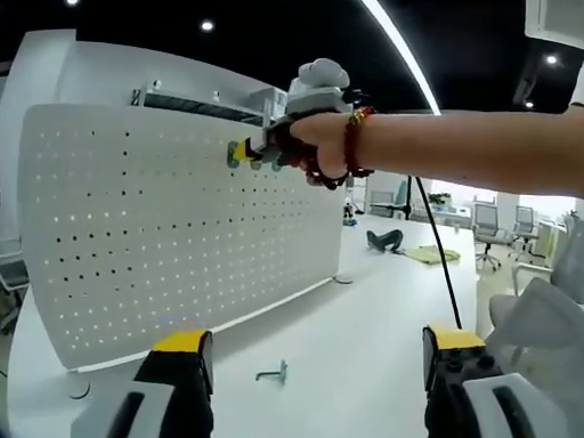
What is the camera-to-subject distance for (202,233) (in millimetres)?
367

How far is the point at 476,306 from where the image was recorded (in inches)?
18.09

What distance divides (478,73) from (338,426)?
437.8cm

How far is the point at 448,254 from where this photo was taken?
876mm

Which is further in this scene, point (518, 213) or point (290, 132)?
point (518, 213)

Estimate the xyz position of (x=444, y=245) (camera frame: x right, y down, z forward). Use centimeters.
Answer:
(80.4, 14.5, 109.2)

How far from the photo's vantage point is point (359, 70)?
334.9 centimetres

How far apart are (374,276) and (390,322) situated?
270 mm

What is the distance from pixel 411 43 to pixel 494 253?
395.8 centimetres

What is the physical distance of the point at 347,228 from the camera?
147.7cm

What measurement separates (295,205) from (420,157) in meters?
0.369

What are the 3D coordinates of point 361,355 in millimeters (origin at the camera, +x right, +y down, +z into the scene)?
(111, 230, 347)

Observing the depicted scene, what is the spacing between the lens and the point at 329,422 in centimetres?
21.3

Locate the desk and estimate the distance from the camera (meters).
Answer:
[343, 396], 0.258 meters

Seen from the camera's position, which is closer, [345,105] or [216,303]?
[345,105]

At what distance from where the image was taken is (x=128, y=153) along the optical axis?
0.846 ft

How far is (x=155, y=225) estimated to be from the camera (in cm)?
30.5

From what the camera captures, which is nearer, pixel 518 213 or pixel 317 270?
pixel 317 270
